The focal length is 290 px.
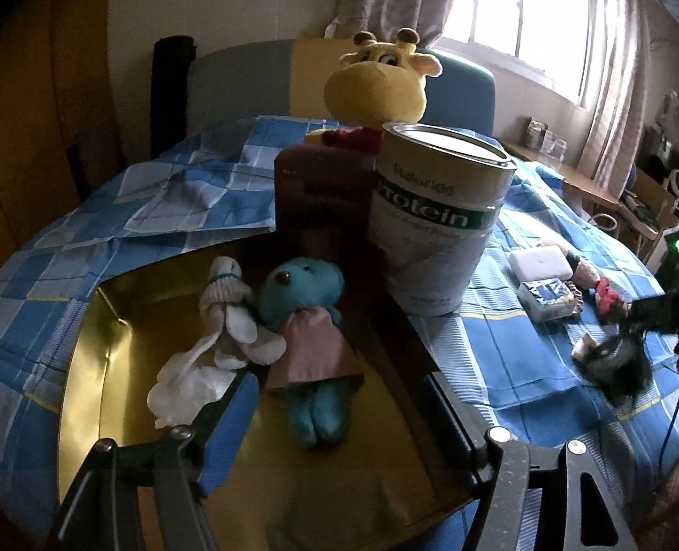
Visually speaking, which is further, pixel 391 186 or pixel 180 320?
pixel 180 320

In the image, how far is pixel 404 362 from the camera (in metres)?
0.207

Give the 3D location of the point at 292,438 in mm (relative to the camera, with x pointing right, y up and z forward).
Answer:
(-34, -116, 182)

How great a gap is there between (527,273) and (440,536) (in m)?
0.333

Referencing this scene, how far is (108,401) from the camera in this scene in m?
0.182

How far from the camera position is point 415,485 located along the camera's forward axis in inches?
6.10

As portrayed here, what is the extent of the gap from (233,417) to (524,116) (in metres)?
1.665

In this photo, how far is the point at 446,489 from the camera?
0.149 meters

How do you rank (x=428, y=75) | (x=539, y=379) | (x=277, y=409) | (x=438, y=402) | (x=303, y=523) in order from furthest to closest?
(x=428, y=75) → (x=539, y=379) → (x=277, y=409) → (x=303, y=523) → (x=438, y=402)

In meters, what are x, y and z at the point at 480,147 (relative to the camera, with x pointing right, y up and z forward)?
(0.139, 0.131, 0.242)

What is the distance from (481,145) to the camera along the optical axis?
244 mm

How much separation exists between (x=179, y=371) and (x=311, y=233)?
0.615ft

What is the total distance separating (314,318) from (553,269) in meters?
0.347

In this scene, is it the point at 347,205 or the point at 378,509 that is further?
the point at 347,205

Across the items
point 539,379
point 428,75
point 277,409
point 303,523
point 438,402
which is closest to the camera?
point 438,402

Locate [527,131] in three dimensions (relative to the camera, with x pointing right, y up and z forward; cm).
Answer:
(97.1, 77.8, 113.2)

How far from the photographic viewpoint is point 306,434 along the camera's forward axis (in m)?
0.162

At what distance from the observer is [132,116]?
36.34 inches

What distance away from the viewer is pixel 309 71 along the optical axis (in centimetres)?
77.2

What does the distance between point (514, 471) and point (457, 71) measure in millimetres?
1147

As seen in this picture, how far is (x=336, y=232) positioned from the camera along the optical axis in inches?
11.92

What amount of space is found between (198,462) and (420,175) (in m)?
0.217

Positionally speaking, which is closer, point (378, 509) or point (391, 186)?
point (378, 509)
